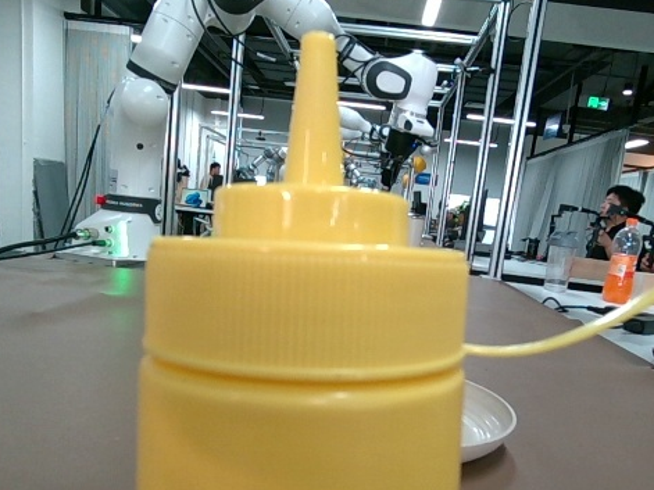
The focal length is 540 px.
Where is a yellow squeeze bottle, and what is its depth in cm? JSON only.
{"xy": [297, 480], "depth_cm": 7.8}
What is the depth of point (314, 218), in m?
0.09
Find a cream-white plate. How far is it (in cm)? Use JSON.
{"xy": [489, 418], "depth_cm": 46.3}
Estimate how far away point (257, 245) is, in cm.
7.8
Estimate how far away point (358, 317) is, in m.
0.08
